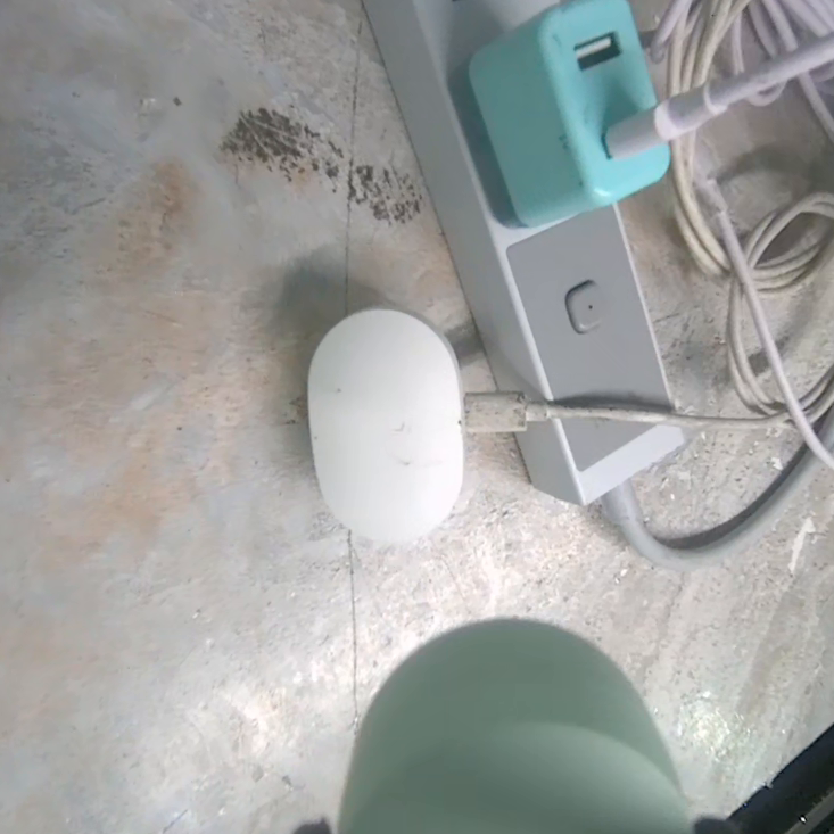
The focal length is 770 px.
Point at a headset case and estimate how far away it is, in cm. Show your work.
Location: (388, 419)
Edge pixels: (310, 429), (462, 423)
Apparent size = √((462 - 310)² + (429 - 423)²) = 152 px
Physical size ≈ 4.1 cm
Distance from the camera = focal length · physical size / apparent size = 770 · 4.1 / 152 = 20.8 cm
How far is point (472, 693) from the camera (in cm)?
8.6
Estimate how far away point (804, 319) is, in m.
0.306
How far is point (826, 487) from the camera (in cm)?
32.1
